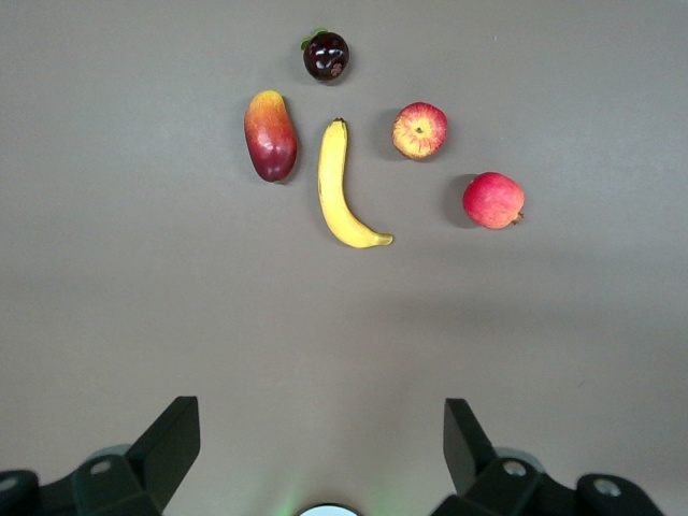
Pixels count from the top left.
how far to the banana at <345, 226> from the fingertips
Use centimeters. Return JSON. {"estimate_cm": 44.6}
